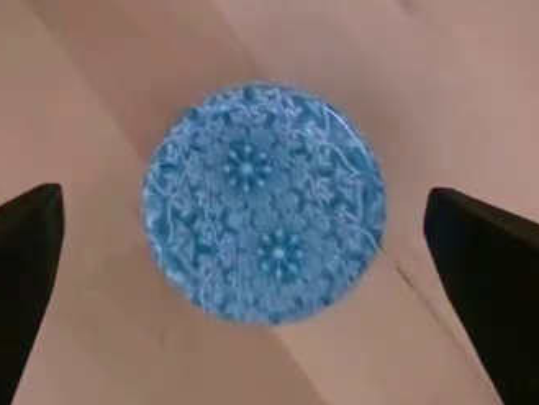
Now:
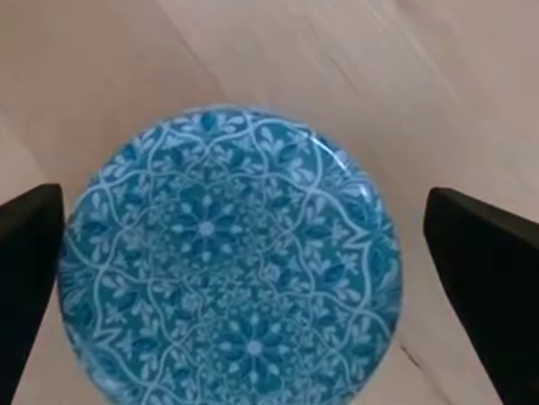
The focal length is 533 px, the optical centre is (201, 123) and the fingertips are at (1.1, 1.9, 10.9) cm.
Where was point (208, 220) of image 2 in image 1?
[248, 163]
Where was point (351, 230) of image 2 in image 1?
[349, 171]
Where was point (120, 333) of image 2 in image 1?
[185, 241]
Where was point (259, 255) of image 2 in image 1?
[284, 187]
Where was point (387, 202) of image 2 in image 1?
[376, 153]
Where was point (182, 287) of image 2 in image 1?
[229, 210]
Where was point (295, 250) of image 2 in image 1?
[309, 184]
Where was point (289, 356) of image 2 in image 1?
[303, 258]
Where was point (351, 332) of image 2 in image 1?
[348, 242]
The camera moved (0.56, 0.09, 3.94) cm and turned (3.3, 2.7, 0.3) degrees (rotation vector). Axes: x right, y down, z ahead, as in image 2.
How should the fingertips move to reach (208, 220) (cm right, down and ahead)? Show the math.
In image 1: (248, 163)
Lens distortion: small
With the camera's turn undone = (248, 163) rotated by (-3.3, -2.7, -0.3) degrees = (223, 194)
Disparity in y = 194 - 220 = -26 px
Pixels from centre = 194 - 123 = 71 px
Depth = (focal length * move down - pixels from centre * move ahead) / disparity = (533 * 0.09 - 71 * 3.94) / (-26) = (47.97 - 279.74) / (-26) = -231.77 / (-26) = 8.9 cm
Right of the camera = (x - centre x) * depth / focal length = (208 - 201) * 8.9 / 533 = 0.1 cm
Down from the camera = (y - centre y) * depth / focal length = (220 - 123) * 8.9 / 533 = 1.6 cm
Offset = (right, down, depth) - fingertips = (0.1, 1.6, 8.9) - (1.1, 1.9, 10.9) = (-1.0, -0.3, -2.0) cm
Between the fingers? yes
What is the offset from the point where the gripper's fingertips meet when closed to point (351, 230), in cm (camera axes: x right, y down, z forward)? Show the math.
In image 1: (349, 171)
Lens distortion: small
With the camera's turn undone = (349, 171) rotated by (-3.3, -2.7, -0.3) degrees = (324, 201)
Disparity in y = 201 - 230 = -29 px
Pixels from centre = 201 - 123 = 78 px
Depth = (focal length * move down - pixels from centre * move ahead) / disparity = (533 * 0.09 - 78 * 3.94) / (-29) = (47.97 - 307.32) / (-29) = -259.35 / (-29) = 8.9 cm
Right of the camera = (x - centre x) * depth / focal length = (351 - 201) * 8.9 / 533 = 2.5 cm
Down from the camera = (y - centre y) * depth / focal length = (230 - 123) * 8.9 / 533 = 1.8 cm
Offset = (right, down, depth) - fingertips = (2.5, 1.8, 8.9) - (1.1, 1.9, 10.9) = (1.4, -0.1, -2.0) cm
Between the fingers? yes
